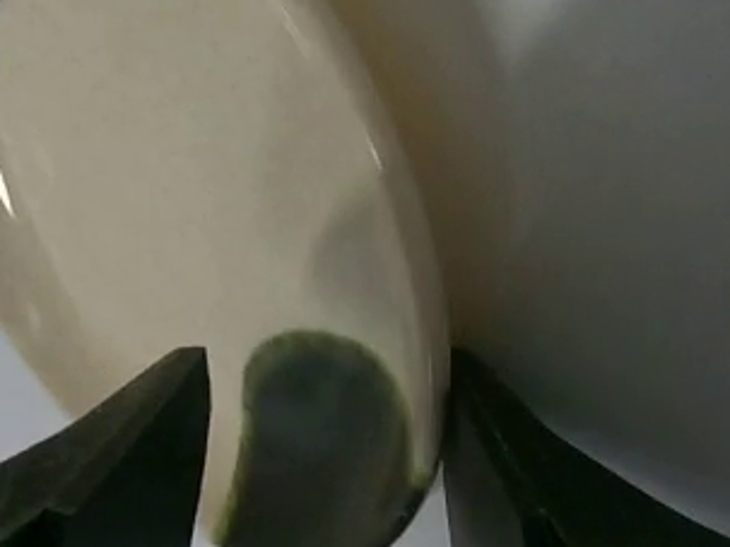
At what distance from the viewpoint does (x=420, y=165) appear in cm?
13.7

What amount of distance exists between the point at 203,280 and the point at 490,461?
0.296 ft

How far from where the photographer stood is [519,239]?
5.17 inches

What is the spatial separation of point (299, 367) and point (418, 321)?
39 mm

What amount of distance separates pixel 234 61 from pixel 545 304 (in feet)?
0.192

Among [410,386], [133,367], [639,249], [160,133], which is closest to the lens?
[639,249]

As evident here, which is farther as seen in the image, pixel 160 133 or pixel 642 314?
pixel 160 133

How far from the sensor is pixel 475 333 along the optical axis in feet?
0.479

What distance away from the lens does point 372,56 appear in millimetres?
133

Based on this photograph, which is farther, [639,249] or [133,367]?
[133,367]

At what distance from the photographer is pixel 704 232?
0.366 ft

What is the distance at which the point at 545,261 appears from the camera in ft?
0.426

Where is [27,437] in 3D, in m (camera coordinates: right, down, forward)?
(-0.113, 0.055, 0.315)

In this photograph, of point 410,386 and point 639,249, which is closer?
point 639,249

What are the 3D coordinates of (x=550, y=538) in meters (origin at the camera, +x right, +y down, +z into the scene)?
(0.015, 0.022, 0.078)

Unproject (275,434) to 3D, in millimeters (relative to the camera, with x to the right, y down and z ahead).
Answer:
(-17, 30, 176)

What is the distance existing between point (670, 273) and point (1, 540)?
0.082m

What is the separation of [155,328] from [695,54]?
0.422 feet

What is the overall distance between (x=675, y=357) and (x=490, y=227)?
3.1 cm

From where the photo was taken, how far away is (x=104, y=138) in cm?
17.7

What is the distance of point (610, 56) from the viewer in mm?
109

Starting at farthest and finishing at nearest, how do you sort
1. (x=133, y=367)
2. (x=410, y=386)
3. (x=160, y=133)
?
1. (x=133, y=367)
2. (x=160, y=133)
3. (x=410, y=386)

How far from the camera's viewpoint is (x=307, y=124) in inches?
5.43
